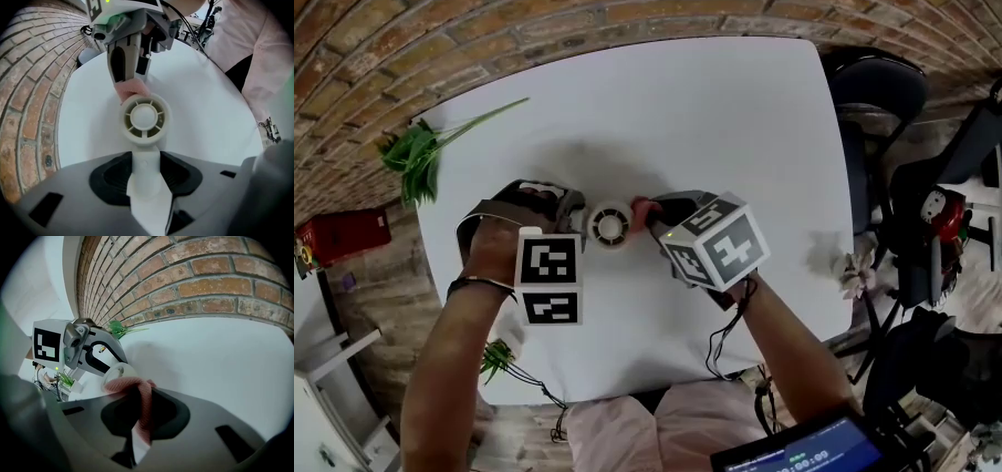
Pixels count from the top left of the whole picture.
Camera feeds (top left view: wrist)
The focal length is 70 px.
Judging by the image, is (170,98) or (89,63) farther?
(89,63)

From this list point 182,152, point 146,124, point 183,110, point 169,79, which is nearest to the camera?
point 146,124

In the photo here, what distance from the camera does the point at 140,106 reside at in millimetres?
89

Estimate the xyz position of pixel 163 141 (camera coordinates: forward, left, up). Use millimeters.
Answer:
(115, -27, -40)

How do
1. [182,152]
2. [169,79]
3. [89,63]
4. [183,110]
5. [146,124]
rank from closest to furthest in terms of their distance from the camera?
1. [146,124]
2. [182,152]
3. [183,110]
4. [169,79]
5. [89,63]

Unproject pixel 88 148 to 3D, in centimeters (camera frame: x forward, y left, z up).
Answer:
(12.2, 12.3, -6.6)

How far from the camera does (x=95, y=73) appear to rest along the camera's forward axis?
0.656 ft

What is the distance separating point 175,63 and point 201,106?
0.145 m

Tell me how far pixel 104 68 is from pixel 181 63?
0.827 ft

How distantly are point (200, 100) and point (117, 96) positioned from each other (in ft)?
0.603

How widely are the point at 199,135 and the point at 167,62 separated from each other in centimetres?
20.6

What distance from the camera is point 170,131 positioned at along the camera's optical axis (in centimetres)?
11.9

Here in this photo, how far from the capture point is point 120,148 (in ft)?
0.387

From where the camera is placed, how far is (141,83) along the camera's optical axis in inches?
3.32

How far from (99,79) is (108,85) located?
5.6 cm

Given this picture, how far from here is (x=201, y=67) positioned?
0.162 metres

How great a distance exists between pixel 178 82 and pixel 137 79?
0.113m

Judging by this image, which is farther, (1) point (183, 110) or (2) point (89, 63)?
(2) point (89, 63)

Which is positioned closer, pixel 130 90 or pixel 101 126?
pixel 130 90

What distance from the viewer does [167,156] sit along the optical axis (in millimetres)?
78

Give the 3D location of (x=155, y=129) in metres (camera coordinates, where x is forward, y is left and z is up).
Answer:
(0.086, -0.010, -0.013)

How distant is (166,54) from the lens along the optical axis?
0.627 feet

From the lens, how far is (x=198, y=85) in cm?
14.3
